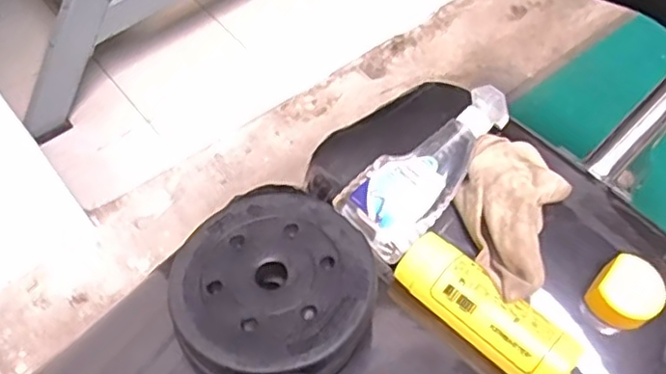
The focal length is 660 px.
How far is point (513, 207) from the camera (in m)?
0.658
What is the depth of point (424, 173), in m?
0.691
